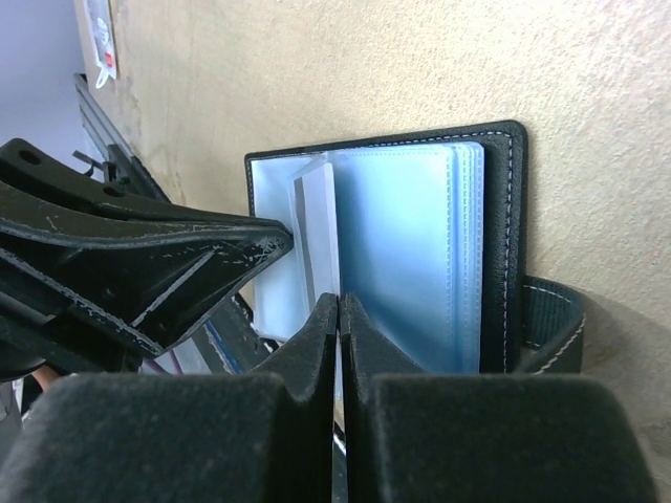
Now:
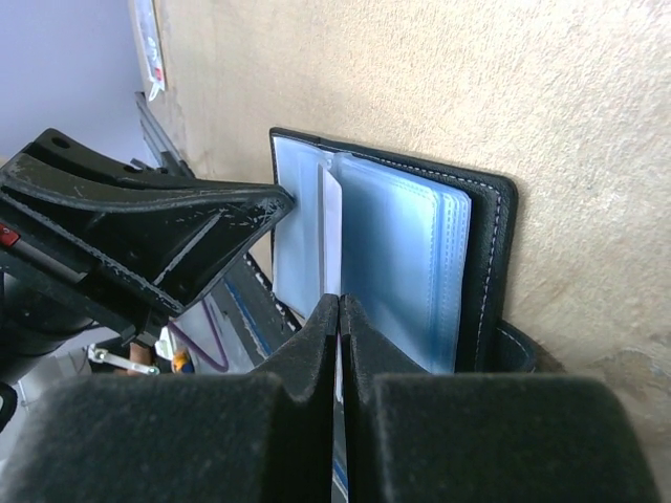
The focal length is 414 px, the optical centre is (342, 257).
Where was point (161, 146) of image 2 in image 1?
[107, 137]
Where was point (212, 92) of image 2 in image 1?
[181, 91]
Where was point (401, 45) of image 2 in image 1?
[438, 85]
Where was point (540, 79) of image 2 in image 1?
[606, 148]
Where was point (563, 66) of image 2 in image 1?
[635, 141]
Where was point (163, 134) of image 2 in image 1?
[109, 125]
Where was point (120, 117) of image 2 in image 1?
[55, 100]
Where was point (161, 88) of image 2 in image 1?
[112, 76]
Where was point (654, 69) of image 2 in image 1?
out of view
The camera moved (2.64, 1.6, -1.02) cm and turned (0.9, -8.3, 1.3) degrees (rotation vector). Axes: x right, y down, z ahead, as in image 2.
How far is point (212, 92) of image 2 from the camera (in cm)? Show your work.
Match in image 1: (181, 91)
Lens distortion: small
Without the rotation = (181, 91) rotated by (-0.9, 8.3, -1.3) degrees = (244, 108)
Shift in x = 244 - 212 = 32 px
Pixels from centre = 244 - 342 = -98 px
Depth = (focal length * move right - pixels from centre * move ahead) / shift = (414 * 2.64 - (-98) * (-1.02)) / 32 = (1092.96 - 99.96) / 32 = 993 / 32 = 31.0 cm
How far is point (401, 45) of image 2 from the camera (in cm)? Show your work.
Match in image 1: (438, 85)
Lens distortion: small
Without the rotation = (438, 85) rotated by (-0.9, 8.3, -1.3) degrees = (499, 82)
Shift in x = 499 - 401 = 98 px
Pixels from centre = 499 - 342 = 157 px
Depth = (focal length * move right - pixels from centre * move ahead) / shift = (414 * 2.64 - 157 * (-1.02)) / 98 = (1092.96 - (-160.14)) / 98 = 1253.1 / 98 = 12.8 cm
